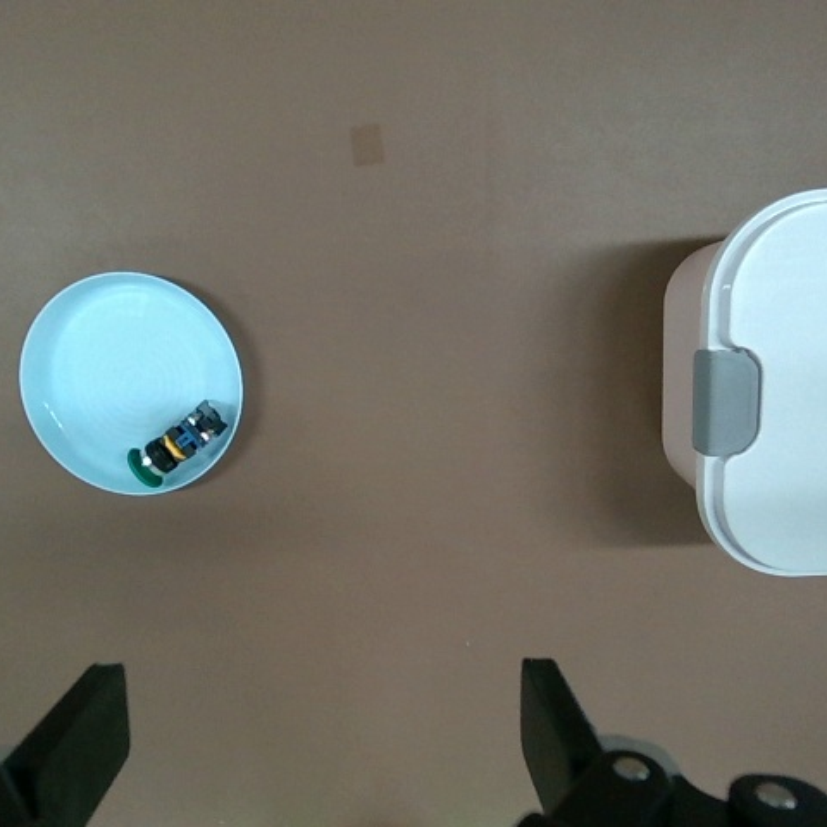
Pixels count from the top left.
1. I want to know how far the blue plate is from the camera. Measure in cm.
55.8
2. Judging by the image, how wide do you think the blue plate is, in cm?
18.6
